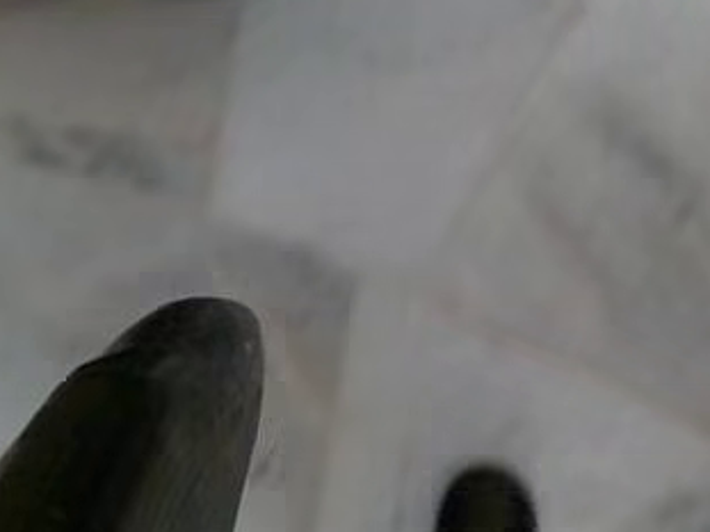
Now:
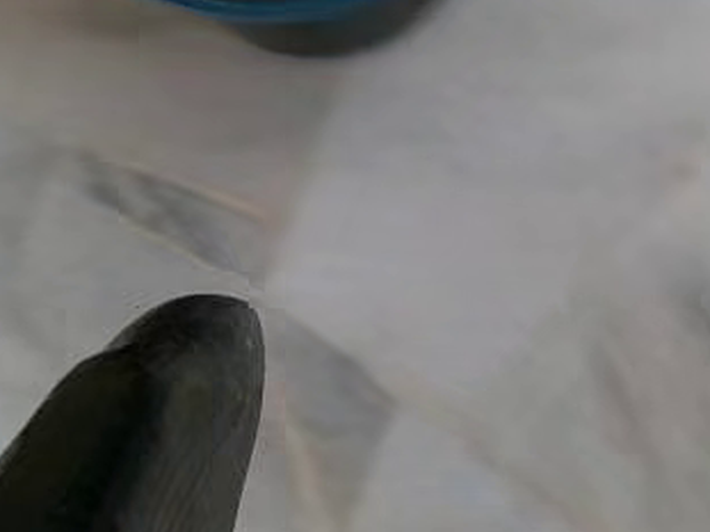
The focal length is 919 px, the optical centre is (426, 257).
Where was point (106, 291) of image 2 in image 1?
[58, 241]
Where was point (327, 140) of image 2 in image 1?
[240, 55]
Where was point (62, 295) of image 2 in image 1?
[16, 256]
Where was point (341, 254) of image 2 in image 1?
[275, 154]
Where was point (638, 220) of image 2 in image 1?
[540, 64]
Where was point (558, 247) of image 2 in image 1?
[473, 104]
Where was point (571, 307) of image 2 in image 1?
[498, 154]
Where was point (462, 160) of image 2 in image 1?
[369, 45]
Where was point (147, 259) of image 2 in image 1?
[91, 202]
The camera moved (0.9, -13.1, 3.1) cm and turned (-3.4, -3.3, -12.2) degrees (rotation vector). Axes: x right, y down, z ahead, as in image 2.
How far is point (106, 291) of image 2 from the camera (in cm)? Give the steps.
Match in image 1: (58, 241)
Lens distortion: small
Corrected for the turn = (58, 241) rotated by (3.4, 3.3, 12.2) degrees = (133, 117)
Disparity in y = 117 − 291 = -174 px
Pixels from centre = 117 − 257 = -140 px
Depth = (focal length × move down − pixels from centre × move ahead) / disparity = (919 × (-13.1) − (-140) × 3.1) / (-174) = (-12038.9 − (-434)) / (-174) = -11604.9 / (-174) = 66.7 cm
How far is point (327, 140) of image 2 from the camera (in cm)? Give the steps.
Match in image 1: (240, 55)
Lens distortion: small
Corrected for the turn = (240, 55) rotated by (3.4, 3.3, 12.2) degrees = (344, -30)
Disparity in y = -30 − 140 = -170 px
Pixels from centre = -30 − 257 = -287 px
Depth = (focal length × move down − pixels from centre × move ahead) / disparity = (919 × (-13.1) − (-287) × 3.1) / (-170) = (-12038.9 − (-889.7)) / (-170) = -11149.2 / (-170) = 65.6 cm
